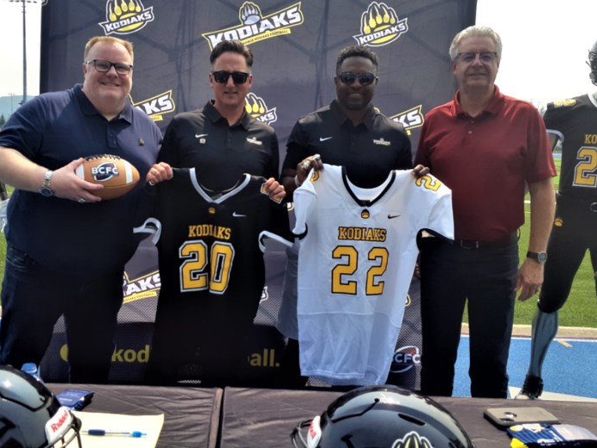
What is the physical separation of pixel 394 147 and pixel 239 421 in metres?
1.73

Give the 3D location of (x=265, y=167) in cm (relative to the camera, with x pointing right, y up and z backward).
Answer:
(-17, 28, -285)

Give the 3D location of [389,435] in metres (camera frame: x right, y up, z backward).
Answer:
(0.19, -0.44, -1.17)

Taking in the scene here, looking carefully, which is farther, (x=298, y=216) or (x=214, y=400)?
(x=298, y=216)

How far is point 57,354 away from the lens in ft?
11.7

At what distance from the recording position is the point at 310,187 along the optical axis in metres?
2.74

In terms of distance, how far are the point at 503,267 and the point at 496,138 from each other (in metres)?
0.64

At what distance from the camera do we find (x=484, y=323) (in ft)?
9.63

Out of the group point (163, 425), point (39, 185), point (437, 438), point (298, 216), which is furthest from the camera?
point (298, 216)

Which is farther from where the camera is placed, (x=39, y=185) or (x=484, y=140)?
(x=484, y=140)

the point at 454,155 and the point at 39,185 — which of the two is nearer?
the point at 39,185

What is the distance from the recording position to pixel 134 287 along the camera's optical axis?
3.76 metres

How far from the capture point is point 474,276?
287 cm

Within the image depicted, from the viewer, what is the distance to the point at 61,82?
12.1 feet

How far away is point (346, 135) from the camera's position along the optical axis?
293cm

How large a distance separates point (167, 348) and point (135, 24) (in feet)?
7.17

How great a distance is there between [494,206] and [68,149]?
203 cm

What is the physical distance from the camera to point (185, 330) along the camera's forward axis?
113 inches

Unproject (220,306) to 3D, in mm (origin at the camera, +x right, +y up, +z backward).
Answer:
(-403, -429, -2878)

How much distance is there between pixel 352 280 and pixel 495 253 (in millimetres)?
708

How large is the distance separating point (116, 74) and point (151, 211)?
0.68 m

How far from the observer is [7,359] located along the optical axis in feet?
8.49

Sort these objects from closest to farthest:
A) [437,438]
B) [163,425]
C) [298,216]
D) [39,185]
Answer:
[437,438] < [163,425] < [39,185] < [298,216]
